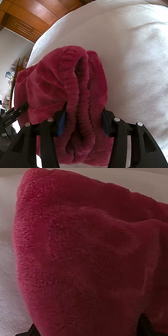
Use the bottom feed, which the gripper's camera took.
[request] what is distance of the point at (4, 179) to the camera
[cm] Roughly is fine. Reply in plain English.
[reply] The distance between the lens and the point at (4, 179) is 22cm.
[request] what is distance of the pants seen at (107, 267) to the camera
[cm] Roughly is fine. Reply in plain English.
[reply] The distance between the lens and the pants seen at (107, 267) is 9cm.
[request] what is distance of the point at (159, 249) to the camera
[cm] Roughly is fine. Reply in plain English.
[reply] The distance between the lens and the point at (159, 249) is 11cm.
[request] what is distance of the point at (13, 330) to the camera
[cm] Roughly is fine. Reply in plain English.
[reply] The distance between the lens and the point at (13, 330) is 14cm.
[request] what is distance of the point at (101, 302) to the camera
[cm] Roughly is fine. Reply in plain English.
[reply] The distance between the lens and the point at (101, 302) is 8cm.
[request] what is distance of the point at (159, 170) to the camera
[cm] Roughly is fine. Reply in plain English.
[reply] The distance between the lens and the point at (159, 170) is 60cm.
